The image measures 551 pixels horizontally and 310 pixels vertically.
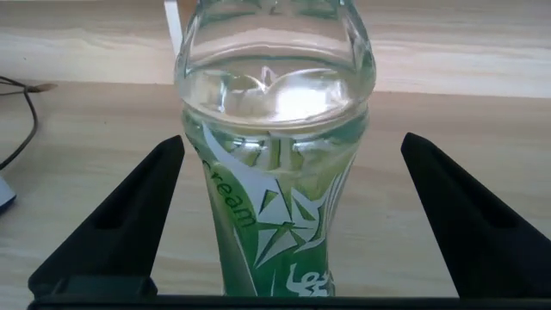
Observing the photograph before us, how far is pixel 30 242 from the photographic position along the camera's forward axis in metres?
0.24

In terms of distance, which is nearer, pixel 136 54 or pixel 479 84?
pixel 479 84

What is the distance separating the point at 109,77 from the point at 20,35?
174mm

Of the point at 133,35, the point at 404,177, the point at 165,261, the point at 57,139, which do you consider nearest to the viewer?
the point at 165,261

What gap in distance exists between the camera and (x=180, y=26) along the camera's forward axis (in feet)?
1.24

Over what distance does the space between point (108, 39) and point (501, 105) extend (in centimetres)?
63.6

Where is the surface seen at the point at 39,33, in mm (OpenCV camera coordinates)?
(-431, -224, 508)

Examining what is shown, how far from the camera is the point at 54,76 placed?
0.56 metres

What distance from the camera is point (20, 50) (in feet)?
1.76

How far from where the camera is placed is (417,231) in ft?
0.77

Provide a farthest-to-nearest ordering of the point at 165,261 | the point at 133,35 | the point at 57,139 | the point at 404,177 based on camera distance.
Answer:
the point at 133,35
the point at 57,139
the point at 404,177
the point at 165,261

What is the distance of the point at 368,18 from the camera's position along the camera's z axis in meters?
0.39

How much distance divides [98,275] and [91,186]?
278 mm

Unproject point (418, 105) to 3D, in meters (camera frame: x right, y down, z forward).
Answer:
(0.207, -0.072, 0.404)

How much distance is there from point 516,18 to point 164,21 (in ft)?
1.64

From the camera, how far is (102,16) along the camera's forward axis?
0.47 m

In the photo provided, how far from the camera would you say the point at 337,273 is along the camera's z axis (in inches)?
8.18

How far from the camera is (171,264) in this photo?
0.708 ft

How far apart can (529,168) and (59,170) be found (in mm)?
519

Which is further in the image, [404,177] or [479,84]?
[479,84]

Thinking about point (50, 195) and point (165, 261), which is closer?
point (165, 261)

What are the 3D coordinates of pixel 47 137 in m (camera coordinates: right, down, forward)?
(-0.312, -0.025, 0.381)

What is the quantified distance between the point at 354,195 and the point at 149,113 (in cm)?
32.5
